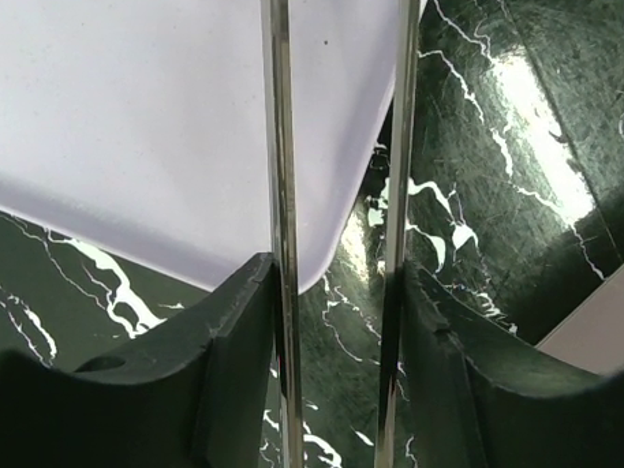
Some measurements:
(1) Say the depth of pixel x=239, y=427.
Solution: Approximately 10.2 cm.
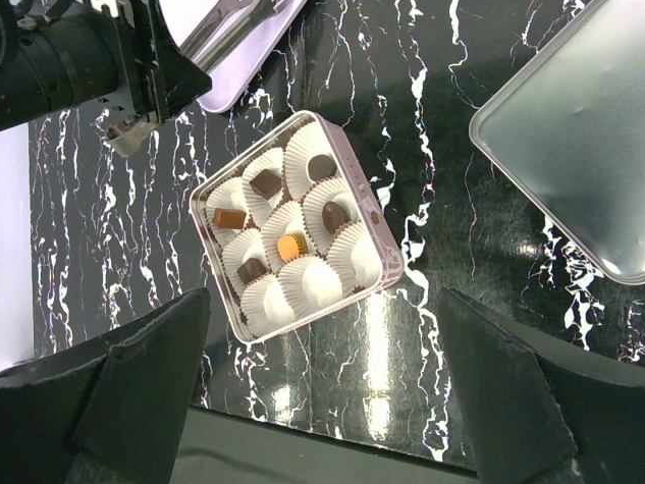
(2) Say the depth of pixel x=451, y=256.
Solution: Approximately 36.4 cm.
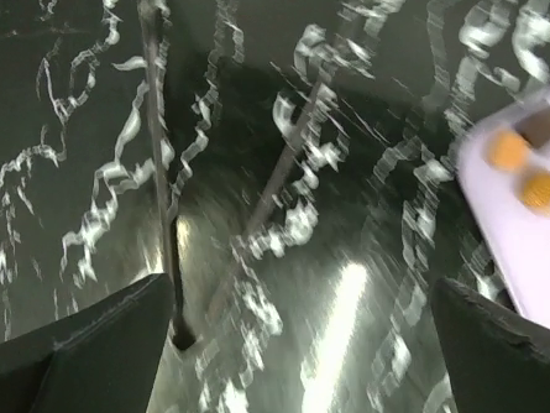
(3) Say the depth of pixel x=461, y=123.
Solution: Approximately 34.2 cm.
